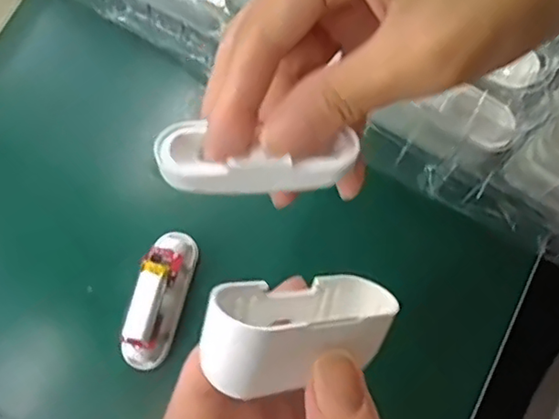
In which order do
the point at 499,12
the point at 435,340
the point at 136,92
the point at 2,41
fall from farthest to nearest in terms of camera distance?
the point at 136,92 > the point at 2,41 > the point at 435,340 > the point at 499,12

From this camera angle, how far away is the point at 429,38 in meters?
0.169

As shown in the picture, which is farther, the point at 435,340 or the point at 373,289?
the point at 435,340

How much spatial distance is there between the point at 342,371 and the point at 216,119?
0.085m

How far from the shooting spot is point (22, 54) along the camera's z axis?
352mm

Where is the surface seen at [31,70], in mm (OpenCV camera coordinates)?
(-145, -81, 358)

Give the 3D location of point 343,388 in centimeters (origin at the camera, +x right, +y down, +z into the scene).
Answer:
(1.9, 5.1, 17.6)

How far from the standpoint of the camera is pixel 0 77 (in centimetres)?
34.8

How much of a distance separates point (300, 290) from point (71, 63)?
0.243 m

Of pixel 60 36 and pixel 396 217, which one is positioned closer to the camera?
pixel 396 217

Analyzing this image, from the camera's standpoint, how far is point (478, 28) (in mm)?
167

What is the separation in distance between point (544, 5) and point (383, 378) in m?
0.192

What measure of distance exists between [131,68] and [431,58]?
255 mm

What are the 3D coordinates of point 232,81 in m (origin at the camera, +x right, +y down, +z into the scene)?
(-0.015, -0.040, 0.187)

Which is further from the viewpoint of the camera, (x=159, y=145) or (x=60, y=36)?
(x=60, y=36)

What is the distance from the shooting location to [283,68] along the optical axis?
0.706ft

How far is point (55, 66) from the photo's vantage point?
1.189ft

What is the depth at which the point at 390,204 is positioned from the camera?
31.1 cm

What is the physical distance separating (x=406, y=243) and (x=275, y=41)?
0.520 feet

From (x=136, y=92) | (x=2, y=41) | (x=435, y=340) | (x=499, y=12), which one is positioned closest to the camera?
(x=499, y=12)

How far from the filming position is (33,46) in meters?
0.354

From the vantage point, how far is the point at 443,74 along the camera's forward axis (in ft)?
0.564
